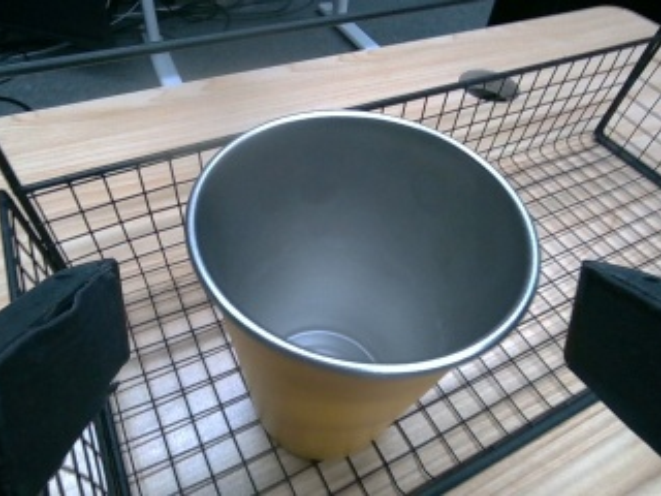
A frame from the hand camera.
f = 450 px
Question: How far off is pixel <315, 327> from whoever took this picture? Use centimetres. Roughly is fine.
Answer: 21

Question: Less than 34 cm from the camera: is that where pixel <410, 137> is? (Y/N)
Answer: Y

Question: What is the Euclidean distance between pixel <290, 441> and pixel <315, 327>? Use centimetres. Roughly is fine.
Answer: 6

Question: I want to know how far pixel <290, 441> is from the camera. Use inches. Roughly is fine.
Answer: 6

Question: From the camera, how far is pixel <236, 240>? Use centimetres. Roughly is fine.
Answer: 14

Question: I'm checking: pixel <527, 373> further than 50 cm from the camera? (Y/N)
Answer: N

